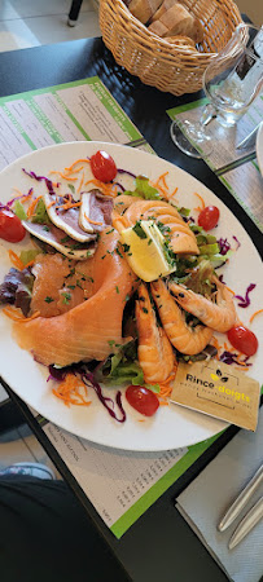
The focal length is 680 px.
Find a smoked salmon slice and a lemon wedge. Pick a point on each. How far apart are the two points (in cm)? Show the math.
Smoked salmon slice: pixel (87, 316), depth ≈ 65.7 cm
Lemon wedge: pixel (147, 251), depth ≈ 67.2 cm
Gap across the image ≈ 8.6 cm
Depth gap = 67.2 − 65.7 = 1.5 cm
Total distance = √(gap across the image² + depth gap²) = √(8.6² + 1.5²) = 8.7 cm
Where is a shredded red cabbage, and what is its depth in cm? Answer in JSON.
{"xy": [102, 397], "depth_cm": 64.9}
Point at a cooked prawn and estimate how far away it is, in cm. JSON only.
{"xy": [152, 342], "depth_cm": 66.8}
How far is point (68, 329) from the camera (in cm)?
65.4
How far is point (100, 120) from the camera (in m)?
0.859
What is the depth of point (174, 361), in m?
0.694
